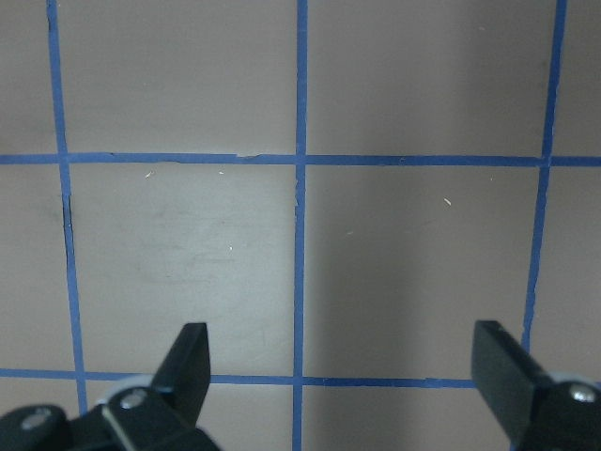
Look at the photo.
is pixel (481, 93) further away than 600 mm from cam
no

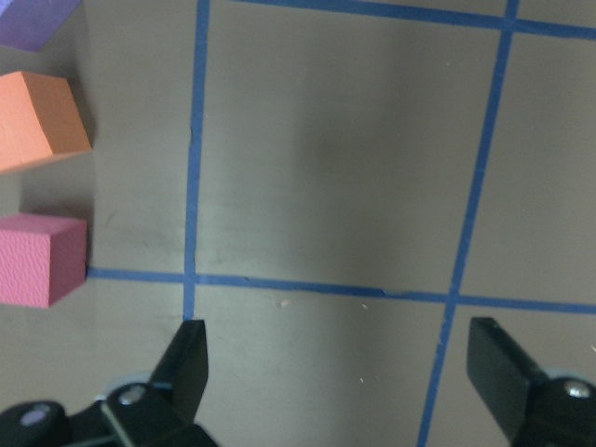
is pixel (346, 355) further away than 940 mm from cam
no

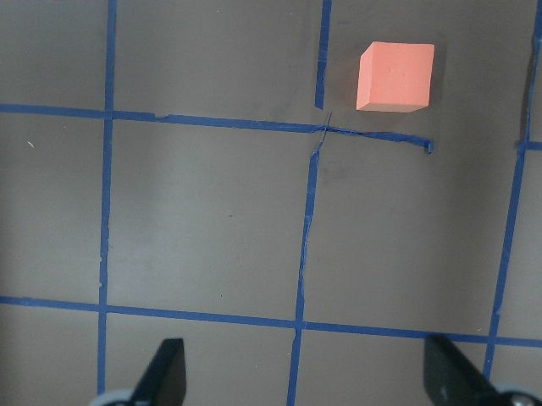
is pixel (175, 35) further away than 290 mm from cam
yes

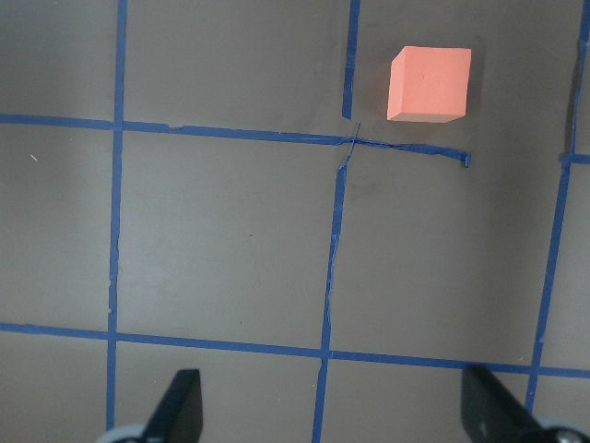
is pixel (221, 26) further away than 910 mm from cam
no

